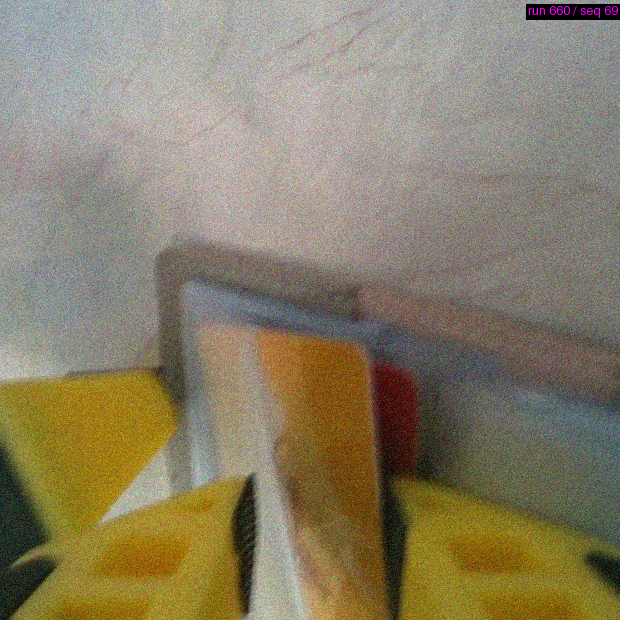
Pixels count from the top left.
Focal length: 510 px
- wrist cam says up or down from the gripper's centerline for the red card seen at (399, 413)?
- To aim directly at the red card seen at (399, 413), the end effector must shift, in its own camera frame, up.
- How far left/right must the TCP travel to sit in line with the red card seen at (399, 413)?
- To be in line with the red card seen at (399, 413), the fingertips should slide 15 mm to the right.
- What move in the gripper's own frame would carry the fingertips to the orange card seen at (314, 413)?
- In the end effector's own frame, reaching the orange card seen at (314, 413) takes a move of 0 mm to the left, 16 mm up and 5 mm forward.
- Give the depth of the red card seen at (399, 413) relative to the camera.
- The z-distance from the camera to the red card seen at (399, 413) is 89 mm.
